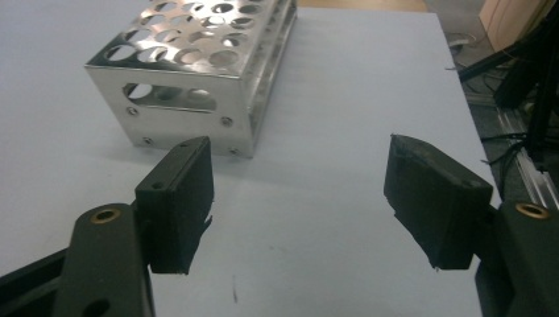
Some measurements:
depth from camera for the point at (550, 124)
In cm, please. 113.2 cm or so.
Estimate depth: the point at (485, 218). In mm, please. About 72 mm from the camera.
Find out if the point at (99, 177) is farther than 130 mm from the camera Yep.
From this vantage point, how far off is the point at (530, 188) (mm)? The depth is 1031 mm.
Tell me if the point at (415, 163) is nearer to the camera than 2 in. Nope.
